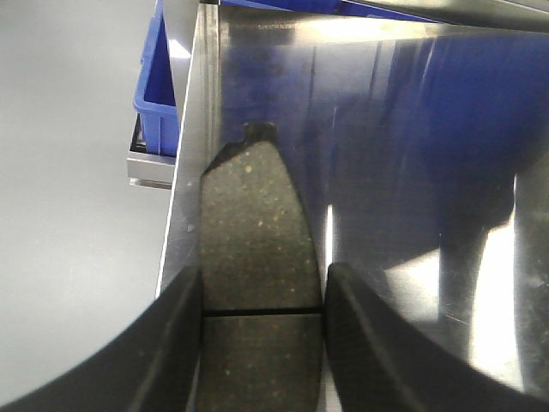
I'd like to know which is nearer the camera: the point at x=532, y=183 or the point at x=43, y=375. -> The point at x=532, y=183
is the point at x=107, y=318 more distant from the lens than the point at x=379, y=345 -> Yes
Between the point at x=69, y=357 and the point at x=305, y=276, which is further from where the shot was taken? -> The point at x=69, y=357
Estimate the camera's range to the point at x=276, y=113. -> Approx. 15.9 inches
